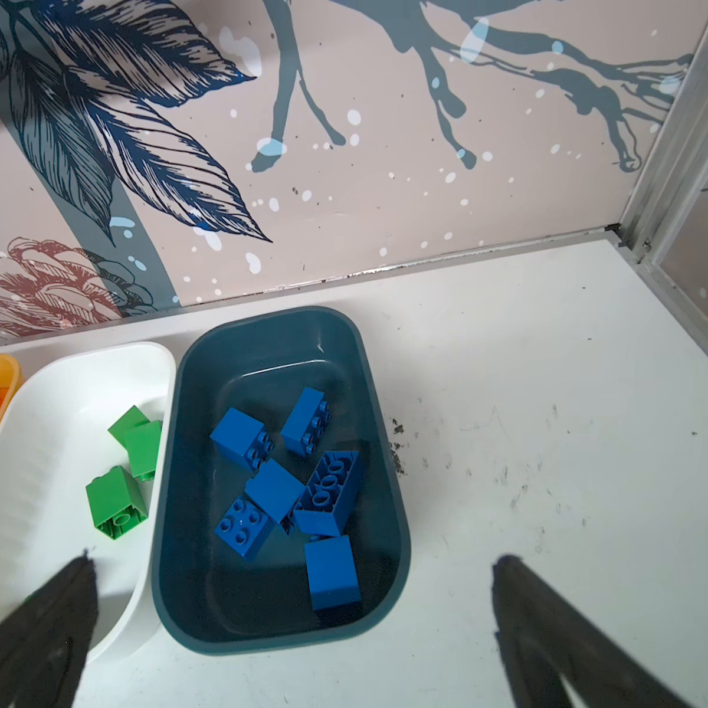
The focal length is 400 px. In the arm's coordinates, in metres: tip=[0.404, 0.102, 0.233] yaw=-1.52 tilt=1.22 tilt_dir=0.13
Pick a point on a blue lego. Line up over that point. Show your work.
Blue lego: at (330, 564)
Where the gripper would land: (362, 676)
Error right in the image ≈ -0.012 m
Error up in the image ≈ 0.053 m
Image right, in the arm's axes = (cos(yaw), sin(yaw)) = (cos(-1.52), sin(-1.52)) = (0.051, -0.999)
Image up, in the arm's axes = (-sin(yaw), cos(yaw)) = (0.999, 0.051)
Move = error right × image right + error up × image up = -0.012 × (0.051, -0.999) + 0.053 × (0.999, 0.051) = (0.052, 0.015) m
Goal = tip + move = (0.404, 0.102) + (0.052, 0.015) = (0.456, 0.117) m
Distance to move = √(0.052² + 0.015²) = 0.054 m
Lined up to begin with (within 0.02 m)? 0.054 ≥ 0.02, so no
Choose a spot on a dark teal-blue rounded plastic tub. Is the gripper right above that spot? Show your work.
Dark teal-blue rounded plastic tub: at (232, 606)
Where the gripper would land: (362, 676)
Error right in the image ≈ -0.089 m
Error up in the image ≈ 0.040 m
Image right, in the arm's axes = (cos(yaw), sin(yaw)) = (cos(-1.52), sin(-1.52)) = (0.051, -0.999)
Image up, in the arm's axes = (-sin(yaw), cos(yaw)) = (0.999, 0.051)
Move = error right × image right + error up × image up = -0.089 × (0.051, -0.999) + 0.040 × (0.999, 0.051) = (0.035, 0.091) m
Goal = tip + move = (0.404, 0.102) + (0.035, 0.091) = (0.439, 0.193) m
Distance to move = √(0.035² + 0.091²) = 0.097 m
Lined up (within 0.02 m)? 0.097 ≥ 0.02, so no
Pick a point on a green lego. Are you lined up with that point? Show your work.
Green lego: at (117, 507)
Where the gripper would land: (362, 676)
Error right in the image ≈ -0.180 m
Error up in the image ≈ 0.101 m
Image right, in the arm's axes = (cos(yaw), sin(yaw)) = (cos(-1.52), sin(-1.52)) = (0.051, -0.999)
Image up, in the arm's axes = (-sin(yaw), cos(yaw)) = (0.999, 0.051)
Move = error right × image right + error up × image up = -0.180 × (0.051, -0.999) + 0.101 × (0.999, 0.051) = (0.092, 0.185) m
Goal = tip + move = (0.404, 0.102) + (0.092, 0.185) = (0.496, 0.287) m
Distance to move = √(0.092² + 0.185²) = 0.207 m
Lined up (within 0.02 m)? 0.207 ≥ 0.02, so no
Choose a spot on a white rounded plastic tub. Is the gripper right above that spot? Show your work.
White rounded plastic tub: at (23, 529)
Where the gripper would land: (362, 676)
Error right in the image ≈ -0.280 m
Error up in the image ≈ 0.098 m
Image right, in the arm's axes = (cos(yaw), sin(yaw)) = (cos(-1.52), sin(-1.52)) = (0.051, -0.999)
Image up, in the arm's axes = (-sin(yaw), cos(yaw)) = (0.999, 0.051)
Move = error right × image right + error up × image up = -0.280 × (0.051, -0.999) + 0.098 × (0.999, 0.051) = (0.084, 0.285) m
Goal = tip + move = (0.404, 0.102) + (0.084, 0.285) = (0.488, 0.387) m
Distance to move = √(0.084² + 0.285²) = 0.297 m
Lined up (within 0.02 m)? 0.297 ≥ 0.02, so no
